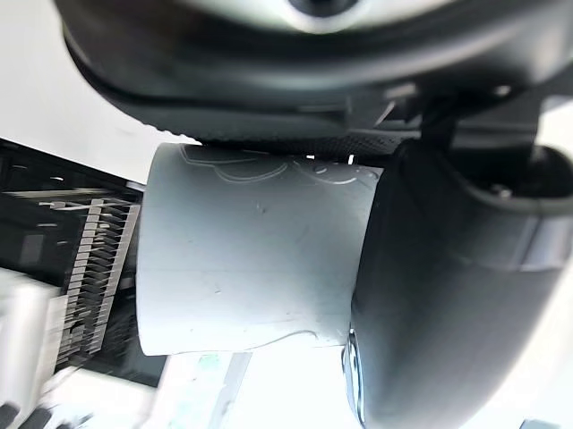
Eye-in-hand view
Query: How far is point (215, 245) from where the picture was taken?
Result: 70 mm
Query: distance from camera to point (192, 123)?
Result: 64 mm
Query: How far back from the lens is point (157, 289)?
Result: 69 mm
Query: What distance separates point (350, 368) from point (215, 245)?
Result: 50 mm
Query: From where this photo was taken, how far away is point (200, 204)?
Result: 72 mm
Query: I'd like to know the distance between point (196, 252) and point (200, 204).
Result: 13 mm
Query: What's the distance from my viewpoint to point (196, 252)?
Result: 70 mm
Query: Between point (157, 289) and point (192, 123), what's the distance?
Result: 43 mm
